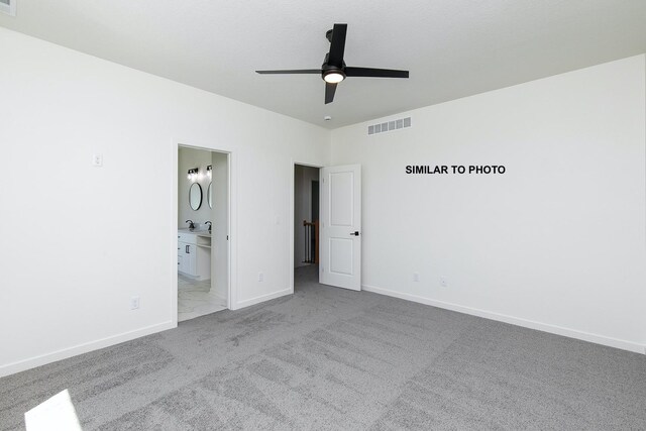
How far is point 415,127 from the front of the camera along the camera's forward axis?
4395mm

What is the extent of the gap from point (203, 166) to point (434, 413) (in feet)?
18.9

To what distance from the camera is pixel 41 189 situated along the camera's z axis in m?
2.60

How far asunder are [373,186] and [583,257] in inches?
107

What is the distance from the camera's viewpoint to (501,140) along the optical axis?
3666mm

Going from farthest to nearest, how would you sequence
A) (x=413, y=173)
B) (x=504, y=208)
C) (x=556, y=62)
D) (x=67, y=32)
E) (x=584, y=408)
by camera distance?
(x=413, y=173) > (x=504, y=208) > (x=556, y=62) > (x=67, y=32) > (x=584, y=408)

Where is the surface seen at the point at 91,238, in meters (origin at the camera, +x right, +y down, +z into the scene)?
(-2.17, 0.22, 2.87)

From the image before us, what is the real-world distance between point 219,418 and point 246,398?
239mm

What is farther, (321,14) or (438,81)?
(438,81)

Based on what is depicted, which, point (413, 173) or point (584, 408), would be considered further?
point (413, 173)

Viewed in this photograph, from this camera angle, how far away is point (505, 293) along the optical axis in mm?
3646

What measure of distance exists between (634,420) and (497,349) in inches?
40.3

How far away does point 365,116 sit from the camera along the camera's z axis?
15.4ft

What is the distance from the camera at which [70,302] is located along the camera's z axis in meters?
2.75

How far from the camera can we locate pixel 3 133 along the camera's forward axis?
95.6 inches

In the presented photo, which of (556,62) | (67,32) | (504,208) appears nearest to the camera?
(67,32)

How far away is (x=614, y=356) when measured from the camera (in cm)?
280

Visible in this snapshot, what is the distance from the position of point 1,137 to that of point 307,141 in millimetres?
3525

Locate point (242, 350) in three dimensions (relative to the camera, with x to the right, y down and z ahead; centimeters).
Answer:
(-75, 126, 286)

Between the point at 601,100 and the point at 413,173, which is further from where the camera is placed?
the point at 413,173

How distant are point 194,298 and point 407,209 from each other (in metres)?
3.38

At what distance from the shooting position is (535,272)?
3445 mm

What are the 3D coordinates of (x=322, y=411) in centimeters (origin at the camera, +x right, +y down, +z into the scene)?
(0, 129, 202)
